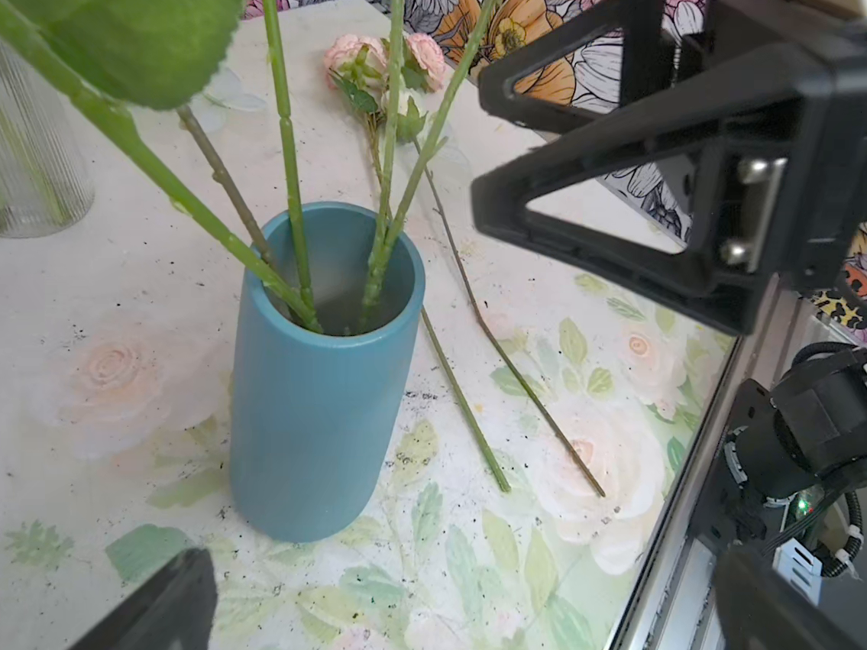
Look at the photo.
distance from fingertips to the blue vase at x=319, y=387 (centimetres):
12.4
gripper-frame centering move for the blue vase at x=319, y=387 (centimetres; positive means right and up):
-5.9, -3.6
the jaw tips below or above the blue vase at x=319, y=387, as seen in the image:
below
